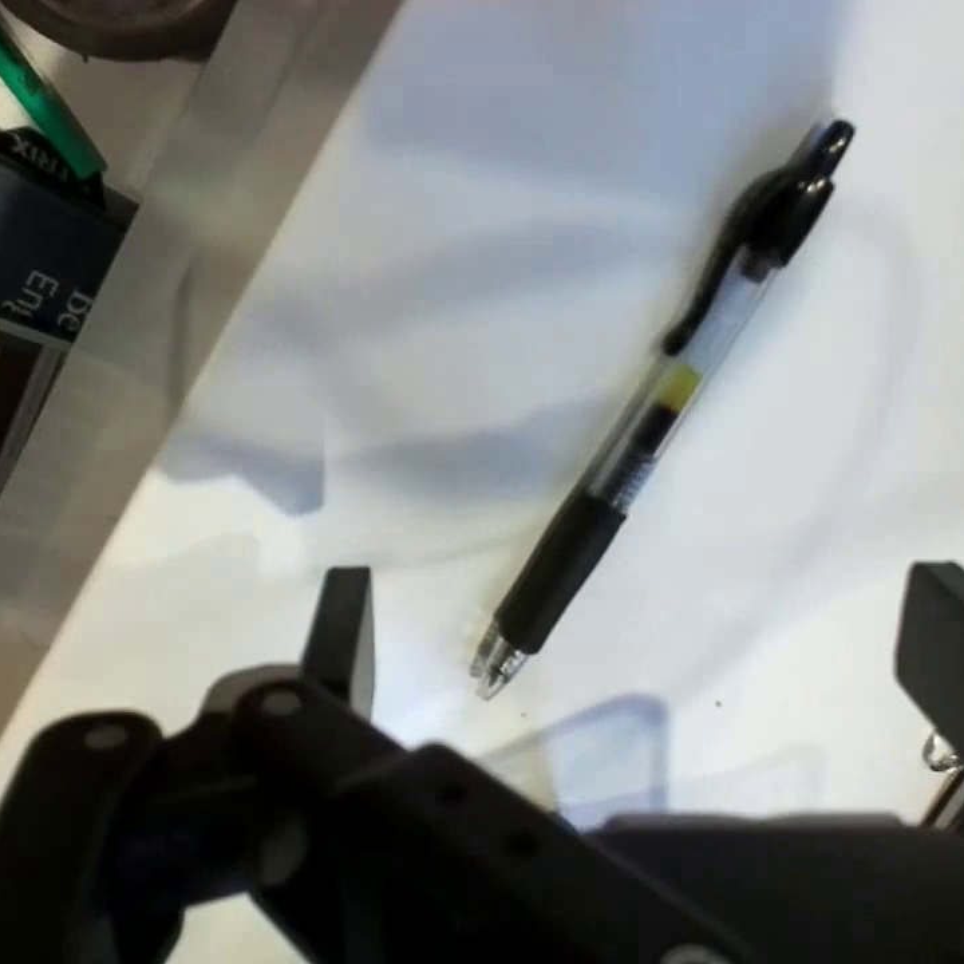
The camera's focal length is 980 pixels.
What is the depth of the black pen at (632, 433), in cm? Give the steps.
Physical size ≈ 14.2 cm
Endpoints: (476, 678), (833, 121)
Apparent size = √((833 - 476)² + (678 - 121)²) = 662 px
Depth = focal length · physical size / apparent size = 980 · 14.2 / 662 = 21.0 cm
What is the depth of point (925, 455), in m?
0.27
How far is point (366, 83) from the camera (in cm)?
15.6
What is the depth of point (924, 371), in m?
0.25
